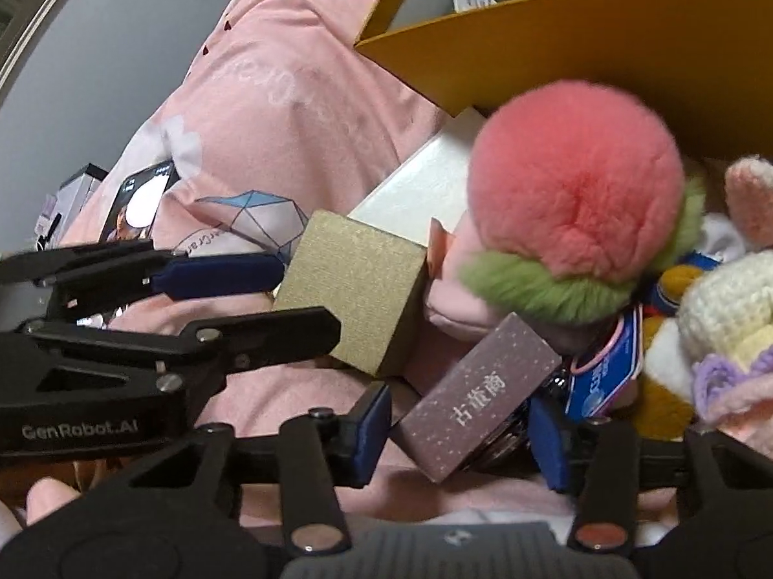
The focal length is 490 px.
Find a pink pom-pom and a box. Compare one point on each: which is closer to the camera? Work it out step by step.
Pink pom-pom: at (574, 169), depth ≈ 15.1 cm
Box: at (366, 274), depth ≈ 20.8 cm
Comparison: 15.1 < 20.8
Answer: pink pom-pom
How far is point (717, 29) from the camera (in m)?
0.119
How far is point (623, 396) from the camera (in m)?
0.143
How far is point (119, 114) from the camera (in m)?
1.077
